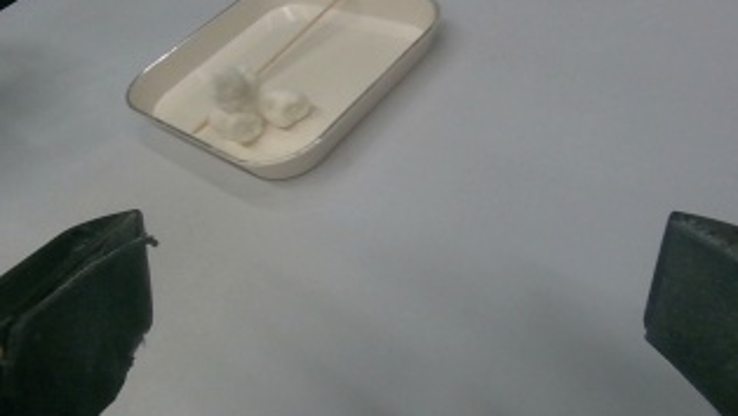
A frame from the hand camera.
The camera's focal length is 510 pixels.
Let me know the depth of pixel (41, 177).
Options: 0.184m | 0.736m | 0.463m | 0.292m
0.292m
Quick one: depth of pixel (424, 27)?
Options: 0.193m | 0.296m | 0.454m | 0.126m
0.296m
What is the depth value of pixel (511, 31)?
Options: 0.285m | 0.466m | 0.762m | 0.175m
0.285m
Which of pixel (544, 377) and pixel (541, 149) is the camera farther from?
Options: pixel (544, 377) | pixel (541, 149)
pixel (541, 149)
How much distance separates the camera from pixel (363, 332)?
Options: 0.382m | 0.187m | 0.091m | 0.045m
0.187m
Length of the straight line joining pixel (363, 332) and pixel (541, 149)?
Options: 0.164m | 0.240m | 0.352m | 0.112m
0.112m
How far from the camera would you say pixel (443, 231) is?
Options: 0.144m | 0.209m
0.209m
